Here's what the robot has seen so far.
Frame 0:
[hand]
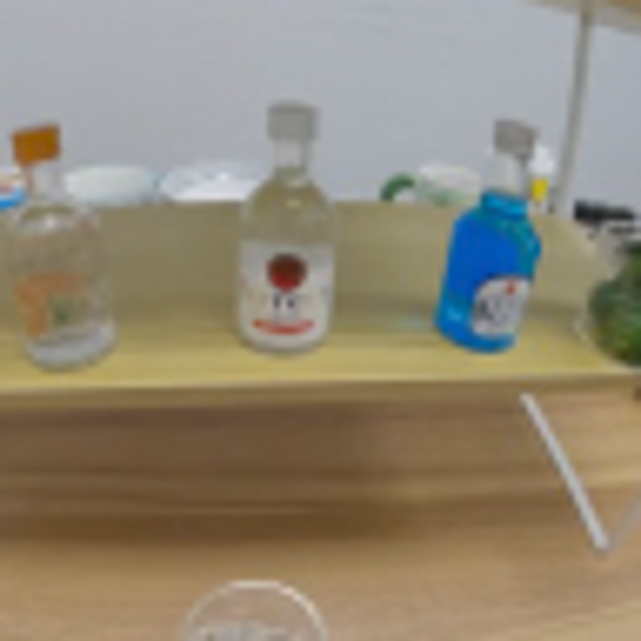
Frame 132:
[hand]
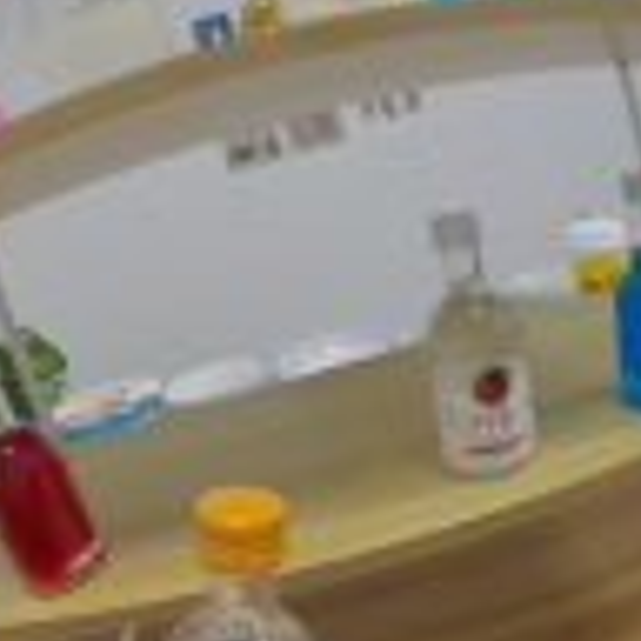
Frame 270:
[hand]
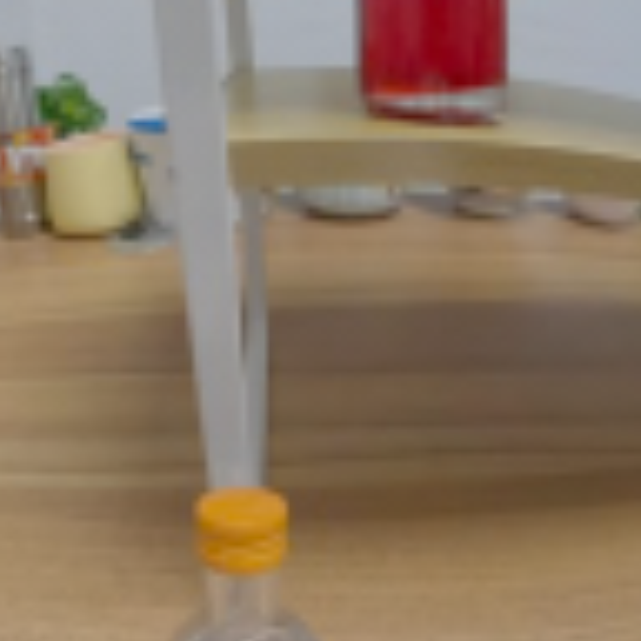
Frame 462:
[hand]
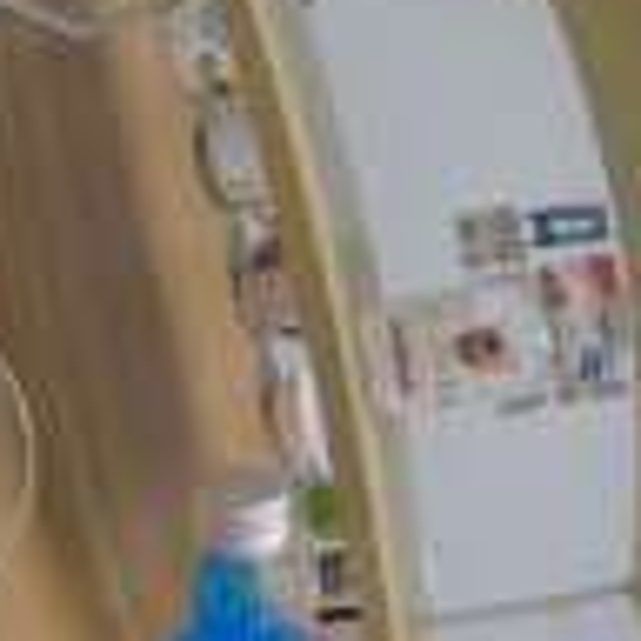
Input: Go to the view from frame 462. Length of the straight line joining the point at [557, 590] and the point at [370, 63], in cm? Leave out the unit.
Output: 211.8
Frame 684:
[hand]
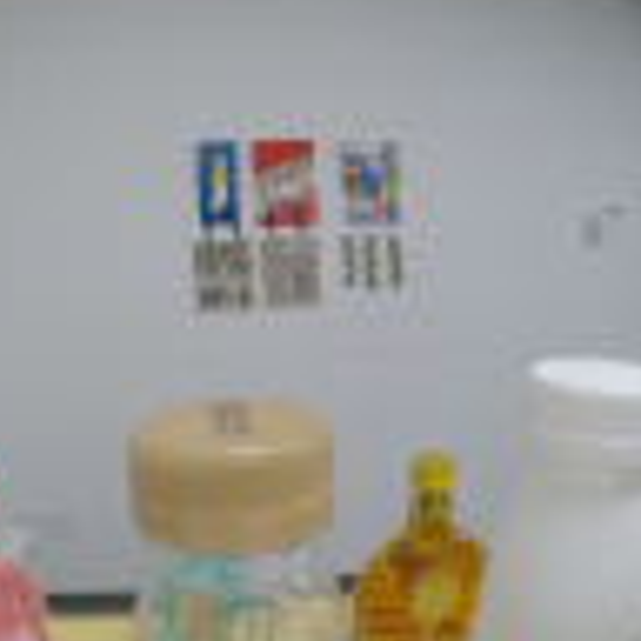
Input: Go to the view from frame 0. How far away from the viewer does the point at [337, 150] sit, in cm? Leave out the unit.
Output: 206.3
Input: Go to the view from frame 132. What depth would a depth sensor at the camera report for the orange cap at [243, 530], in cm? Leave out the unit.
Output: 8.5
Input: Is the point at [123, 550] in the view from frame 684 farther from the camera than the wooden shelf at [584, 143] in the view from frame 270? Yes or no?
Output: yes
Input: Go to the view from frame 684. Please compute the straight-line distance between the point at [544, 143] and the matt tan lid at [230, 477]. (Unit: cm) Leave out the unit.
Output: 234.3
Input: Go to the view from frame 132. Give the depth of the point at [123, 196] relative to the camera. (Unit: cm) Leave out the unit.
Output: 190.3
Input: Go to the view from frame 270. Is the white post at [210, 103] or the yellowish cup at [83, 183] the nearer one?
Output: white post
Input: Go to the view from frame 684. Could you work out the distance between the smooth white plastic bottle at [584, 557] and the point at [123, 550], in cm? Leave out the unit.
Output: 210.5
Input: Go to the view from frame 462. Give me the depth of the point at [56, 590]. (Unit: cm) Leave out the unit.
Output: 23.5
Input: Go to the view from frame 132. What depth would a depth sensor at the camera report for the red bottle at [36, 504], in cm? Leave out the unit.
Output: 19.3
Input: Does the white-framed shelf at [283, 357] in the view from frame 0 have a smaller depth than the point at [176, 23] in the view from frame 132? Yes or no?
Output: yes
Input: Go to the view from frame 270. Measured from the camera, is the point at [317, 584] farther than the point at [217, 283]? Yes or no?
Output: yes
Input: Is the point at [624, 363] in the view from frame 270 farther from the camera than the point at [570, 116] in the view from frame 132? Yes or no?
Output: no
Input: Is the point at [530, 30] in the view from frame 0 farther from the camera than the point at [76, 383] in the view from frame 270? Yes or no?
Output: yes
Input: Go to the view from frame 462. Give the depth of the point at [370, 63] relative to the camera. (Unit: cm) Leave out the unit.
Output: 190.6
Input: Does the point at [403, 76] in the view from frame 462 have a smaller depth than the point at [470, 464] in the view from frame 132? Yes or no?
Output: no
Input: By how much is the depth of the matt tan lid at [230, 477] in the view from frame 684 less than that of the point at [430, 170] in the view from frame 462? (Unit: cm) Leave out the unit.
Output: 185.5
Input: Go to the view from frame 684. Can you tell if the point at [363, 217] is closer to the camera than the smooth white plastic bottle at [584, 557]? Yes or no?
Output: no
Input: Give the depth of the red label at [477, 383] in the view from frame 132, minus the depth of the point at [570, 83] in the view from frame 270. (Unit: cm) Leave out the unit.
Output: -164.2
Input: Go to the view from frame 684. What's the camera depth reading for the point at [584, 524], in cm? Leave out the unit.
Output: 11.4
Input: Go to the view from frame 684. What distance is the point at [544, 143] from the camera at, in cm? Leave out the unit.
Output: 211.2
